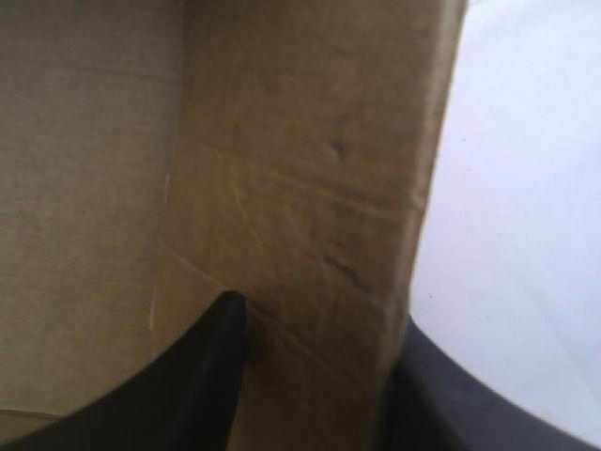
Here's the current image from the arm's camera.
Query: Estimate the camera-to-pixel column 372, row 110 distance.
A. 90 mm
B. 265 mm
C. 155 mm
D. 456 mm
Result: A
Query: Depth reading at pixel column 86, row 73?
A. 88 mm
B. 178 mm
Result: B
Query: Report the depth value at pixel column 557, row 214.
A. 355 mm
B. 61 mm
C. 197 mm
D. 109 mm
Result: C
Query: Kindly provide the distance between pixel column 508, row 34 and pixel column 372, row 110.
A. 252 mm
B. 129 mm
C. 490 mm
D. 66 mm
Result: B
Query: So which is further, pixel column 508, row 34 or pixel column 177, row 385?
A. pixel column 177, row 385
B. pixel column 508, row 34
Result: B
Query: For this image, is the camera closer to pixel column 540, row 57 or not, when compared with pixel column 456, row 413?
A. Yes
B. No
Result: B
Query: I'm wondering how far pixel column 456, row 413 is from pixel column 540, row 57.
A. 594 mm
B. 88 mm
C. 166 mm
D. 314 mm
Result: C
